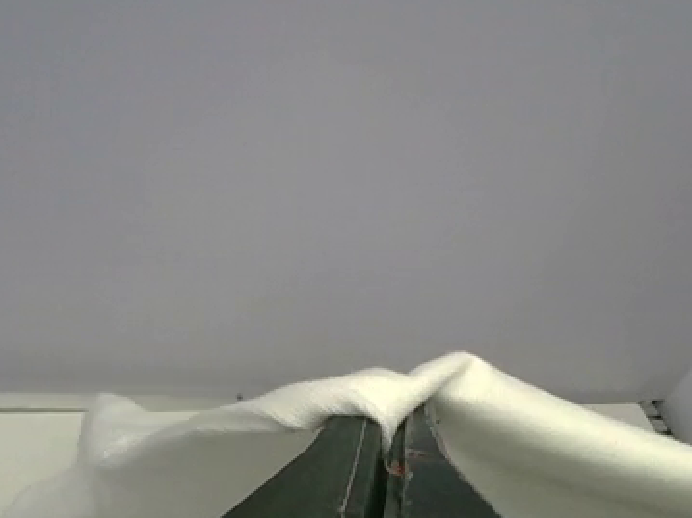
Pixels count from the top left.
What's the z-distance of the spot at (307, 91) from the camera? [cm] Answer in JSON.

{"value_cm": 62.8}

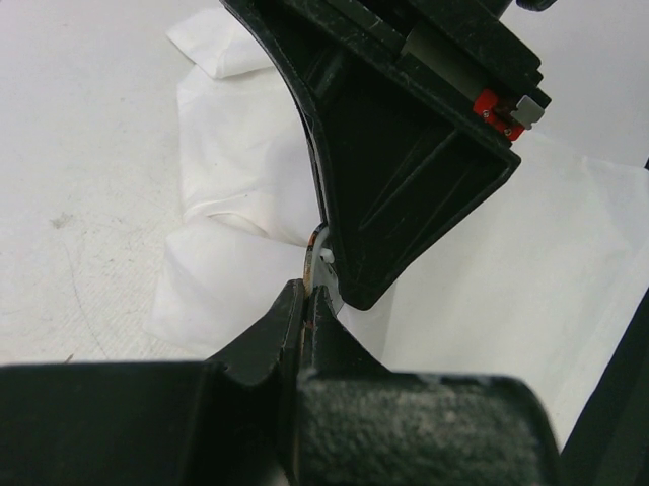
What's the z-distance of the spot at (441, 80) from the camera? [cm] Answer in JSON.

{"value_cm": 10.9}

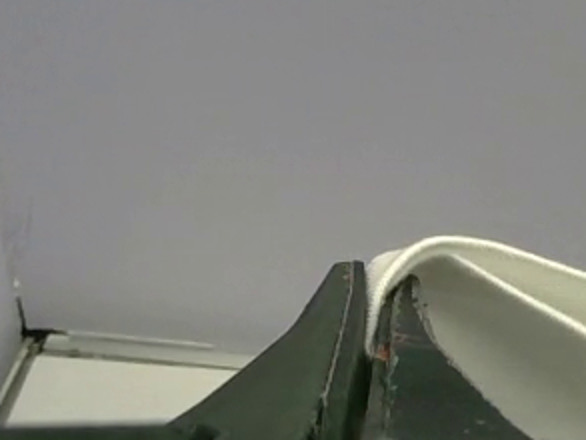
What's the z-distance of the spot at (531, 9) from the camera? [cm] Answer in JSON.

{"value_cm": 61.9}

